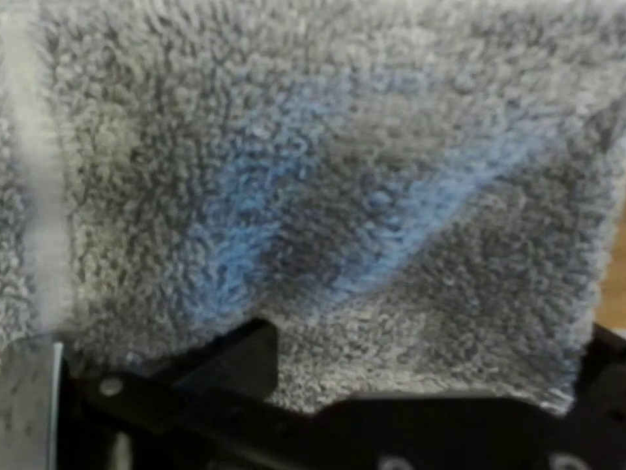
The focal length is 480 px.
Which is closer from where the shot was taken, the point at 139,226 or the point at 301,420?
the point at 301,420

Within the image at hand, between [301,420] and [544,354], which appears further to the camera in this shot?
[544,354]

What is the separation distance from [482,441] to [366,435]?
25 mm

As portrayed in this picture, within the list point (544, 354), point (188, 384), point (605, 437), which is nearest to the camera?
point (605, 437)

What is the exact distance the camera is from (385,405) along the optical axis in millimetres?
90

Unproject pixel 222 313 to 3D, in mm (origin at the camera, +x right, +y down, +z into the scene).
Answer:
(-23, 20, 121)

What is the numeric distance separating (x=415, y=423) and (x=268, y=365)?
0.096 ft

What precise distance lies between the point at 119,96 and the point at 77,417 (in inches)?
2.48

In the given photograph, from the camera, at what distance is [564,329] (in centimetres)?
12.1

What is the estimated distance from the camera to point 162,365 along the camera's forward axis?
0.110 meters

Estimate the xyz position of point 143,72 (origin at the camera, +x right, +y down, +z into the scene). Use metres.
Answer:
(-0.034, -0.033, 0.096)

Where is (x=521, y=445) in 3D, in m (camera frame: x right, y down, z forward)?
(0.035, 0.036, 0.083)

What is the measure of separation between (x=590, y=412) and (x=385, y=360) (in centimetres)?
5.3

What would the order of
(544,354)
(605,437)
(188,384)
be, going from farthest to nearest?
(544,354), (188,384), (605,437)

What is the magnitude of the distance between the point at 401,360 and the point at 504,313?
0.095 ft

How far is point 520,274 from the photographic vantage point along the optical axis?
12.1cm

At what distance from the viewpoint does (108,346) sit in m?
0.115

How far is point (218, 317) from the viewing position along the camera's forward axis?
120 millimetres

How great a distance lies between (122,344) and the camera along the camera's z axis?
0.116 meters

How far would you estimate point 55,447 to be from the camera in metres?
0.077

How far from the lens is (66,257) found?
0.108m

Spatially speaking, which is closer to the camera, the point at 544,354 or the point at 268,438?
the point at 268,438
